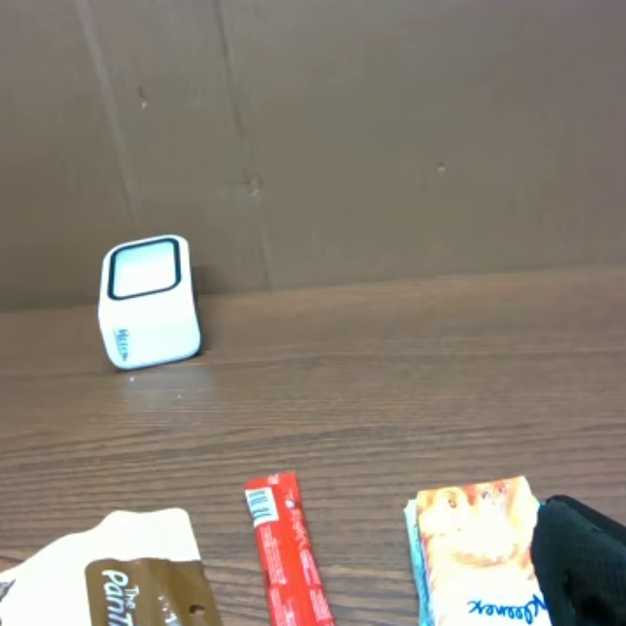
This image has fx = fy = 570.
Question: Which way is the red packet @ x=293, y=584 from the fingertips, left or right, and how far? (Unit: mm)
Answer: From here, 14 millimetres to the right.

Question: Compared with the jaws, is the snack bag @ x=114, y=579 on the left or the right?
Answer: My answer: left.

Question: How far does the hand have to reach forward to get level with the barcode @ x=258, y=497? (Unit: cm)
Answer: Close to 19.4 centimetres.

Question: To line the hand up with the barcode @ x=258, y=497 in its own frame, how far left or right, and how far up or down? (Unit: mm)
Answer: Move the gripper 4 millimetres to the left and 172 millimetres down.

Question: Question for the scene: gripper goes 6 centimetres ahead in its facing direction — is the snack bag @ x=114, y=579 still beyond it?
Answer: Yes.

